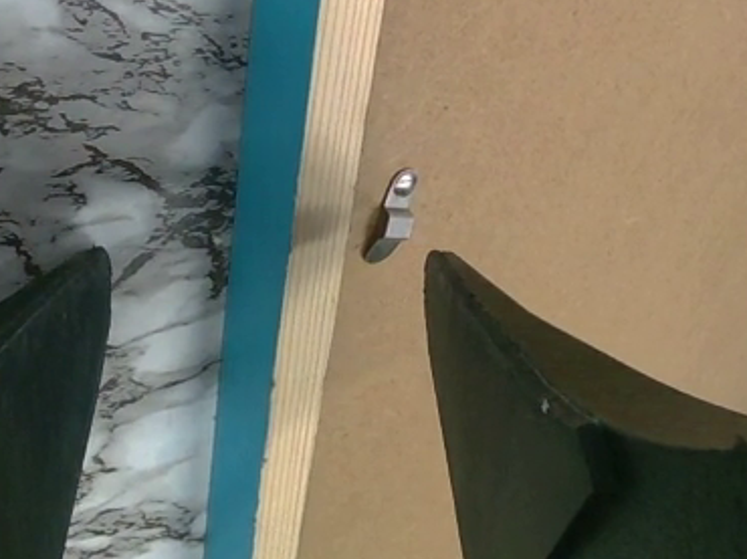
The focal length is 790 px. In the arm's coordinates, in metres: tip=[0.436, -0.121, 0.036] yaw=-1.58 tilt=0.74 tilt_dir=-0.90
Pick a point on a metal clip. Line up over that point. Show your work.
Metal clip: pixel (394, 225)
Where the gripper would land: (209, 225)
Offset right in the image ≈ 0.041 m
Offset up in the image ≈ -0.008 m
Image right, in the arm's axes = (cos(yaw), sin(yaw)) = (cos(-1.58), sin(-1.58)) = (-0.009, -1.000)
Image up, in the arm's axes = (-sin(yaw), cos(yaw)) = (1.000, -0.009)
Move = offset right · image right + offset up · image up = 0.041 · (-0.009, -1.000) + (-0.008) · (1.000, -0.009) = (-0.008, -0.041) m
New position = tip + move = (0.436, -0.121) + (-0.008, -0.041) = (0.428, -0.162) m
Length of the move = √((-0.008)² + (-0.041)²) = 0.042 m
Already lined up (within 0.02 m)? 0.042 ≥ 0.02, so no
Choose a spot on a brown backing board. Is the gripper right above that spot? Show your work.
Brown backing board: pixel (663, 17)
Where the gripper would land: (209, 225)
Offset right in the image ≈ 0.132 m
Offset up in the image ≈ 0.027 m
Image right, in the arm's axes = (cos(yaw), sin(yaw)) = (cos(-1.58), sin(-1.58)) = (-0.009, -1.000)
Image up, in the arm's axes = (-sin(yaw), cos(yaw)) = (1.000, -0.009)
Move = offset right · image right + offset up · image up = 0.132 · (-0.009, -1.000) + 0.027 · (1.000, -0.009) = (0.026, -0.132) m
New position = tip + move = (0.436, -0.121) + (0.026, -0.132) = (0.462, -0.253) m
Length of the move = √(0.026² + (-0.132)²) = 0.135 m
Lined up (within 0.02 m)? 0.135 ≥ 0.02, so no
